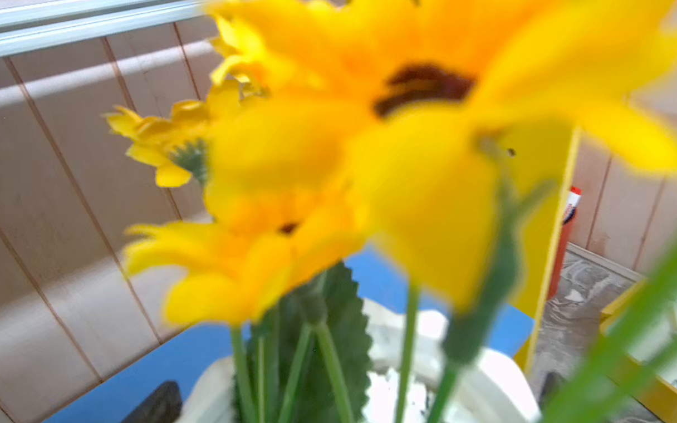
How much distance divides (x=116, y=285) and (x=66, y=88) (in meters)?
0.20

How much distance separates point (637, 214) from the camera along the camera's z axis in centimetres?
51.5

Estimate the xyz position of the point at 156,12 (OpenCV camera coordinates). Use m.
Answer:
(-0.169, -0.175, 0.348)

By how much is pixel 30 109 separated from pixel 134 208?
0.12 metres

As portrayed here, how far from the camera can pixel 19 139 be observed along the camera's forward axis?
346mm

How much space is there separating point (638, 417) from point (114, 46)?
1.980 ft

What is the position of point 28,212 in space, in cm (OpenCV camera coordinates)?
(-28.8, -0.1, 37.0)

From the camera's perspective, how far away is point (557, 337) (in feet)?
1.42

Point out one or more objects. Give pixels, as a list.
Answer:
- sunflower pot [507, 389]

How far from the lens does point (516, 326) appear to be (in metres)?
0.29

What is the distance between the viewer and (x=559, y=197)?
22.8 centimetres

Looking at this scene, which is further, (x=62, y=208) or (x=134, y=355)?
(x=134, y=355)

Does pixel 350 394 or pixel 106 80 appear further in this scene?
pixel 106 80

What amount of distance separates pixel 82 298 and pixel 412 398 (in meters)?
0.45

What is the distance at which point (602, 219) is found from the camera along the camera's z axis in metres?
0.56

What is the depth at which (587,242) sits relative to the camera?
0.59m

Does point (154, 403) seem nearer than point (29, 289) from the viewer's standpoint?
Yes

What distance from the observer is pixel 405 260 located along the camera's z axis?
0.201 feet
